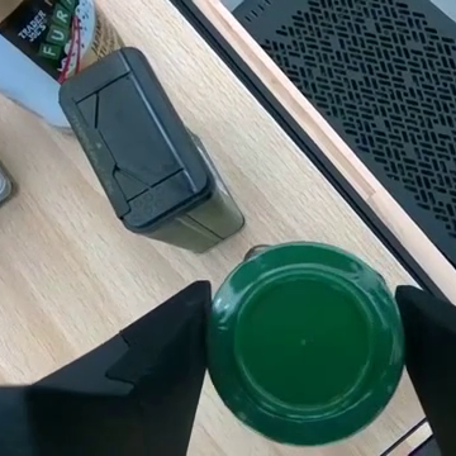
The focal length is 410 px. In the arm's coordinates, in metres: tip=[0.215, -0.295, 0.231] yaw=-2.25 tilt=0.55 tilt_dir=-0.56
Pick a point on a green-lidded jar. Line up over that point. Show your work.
Green-lidded jar: pixel (303, 341)
Spot straight below the gripper: (306, 300)
Error right in the picture ≈ -0.002 m
Error up in the picture ≈ -0.009 m
Picture right, in the arm's axes = (cos(yaw), sin(yaw)) = (cos(-2.25), sin(-2.25)) = (-0.628, -0.778)
Picture up, in the arm's axes = (-sin(yaw), cos(yaw)) = (0.778, -0.628)
Move = error right × picture right + error up × picture up = -0.002 × (-0.628, -0.778) + (-0.009) × (0.778, -0.628) = (-0.006, 0.007) m
Target = tip + move = (0.215, -0.295) + (-0.006, 0.007) = (0.209, -0.288) m
Length of the move = √((-0.006)² + 0.007²) = 0.009 m
Lined up to begin with (within 0.02 m)? 0.009 < 0.02, so yes
